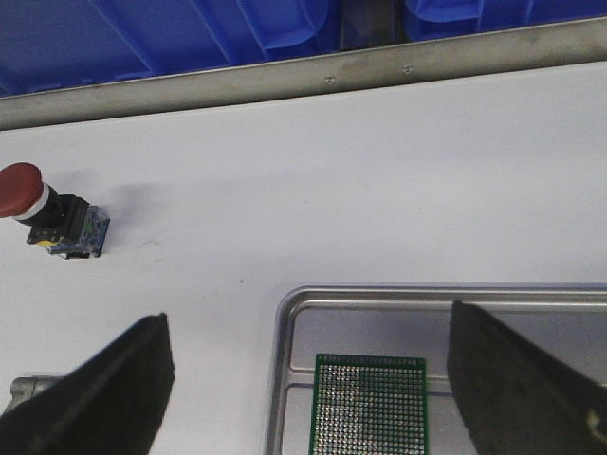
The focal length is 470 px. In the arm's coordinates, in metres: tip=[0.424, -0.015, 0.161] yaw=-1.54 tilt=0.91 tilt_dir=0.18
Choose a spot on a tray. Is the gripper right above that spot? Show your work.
Tray: pixel (365, 321)
Where the gripper would land: (367, 422)
Gap right in the image: about 0.004 m
Gap up in the image: about 0.053 m
Image right, in the arm's axes = (cos(yaw), sin(yaw)) = (cos(-1.54), sin(-1.54)) = (0.031, -1.000)
Image up, in the arm's axes = (-sin(yaw), cos(yaw)) = (1.000, 0.031)
Move = gap right * image right + gap up * image up = 0.004 * (0.031, -1.000) + 0.053 * (1.000, 0.031) = (0.053, -0.002) m
Target = tip + move = (0.424, -0.015) + (0.053, -0.002) = (0.477, -0.017) m
Distance to move = sqrt(0.053^2 + (-0.002)^2) = 0.053 m
Lined up (within 0.02 m)? 0.053 >= 0.02, so no
